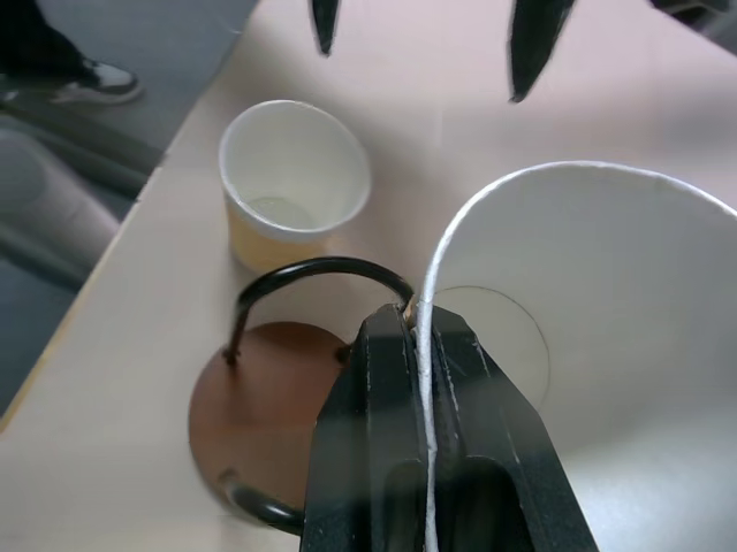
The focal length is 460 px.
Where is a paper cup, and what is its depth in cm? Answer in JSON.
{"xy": [295, 173], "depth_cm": 26.4}
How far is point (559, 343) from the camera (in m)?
0.15
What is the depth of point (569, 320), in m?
0.14
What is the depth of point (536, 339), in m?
0.15
